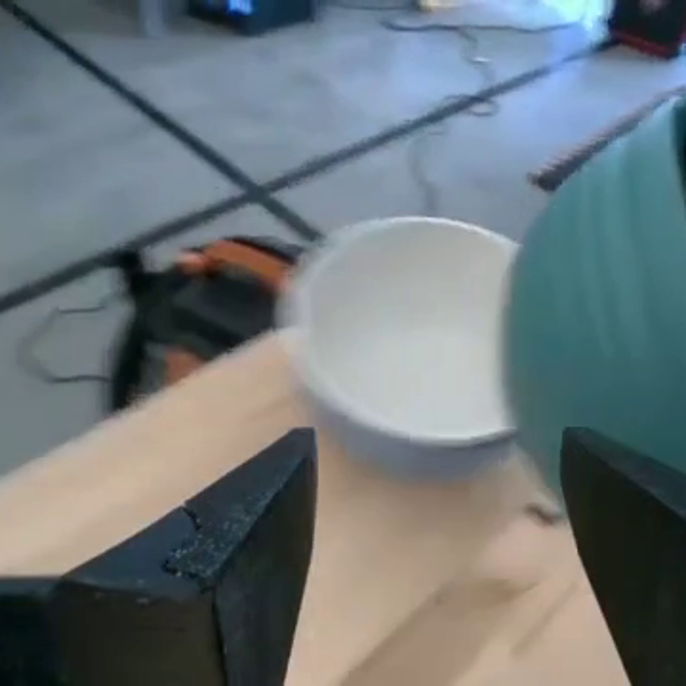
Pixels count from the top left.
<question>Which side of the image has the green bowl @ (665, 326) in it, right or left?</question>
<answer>Right.</answer>
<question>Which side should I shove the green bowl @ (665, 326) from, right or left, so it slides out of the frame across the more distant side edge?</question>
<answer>Right.</answer>
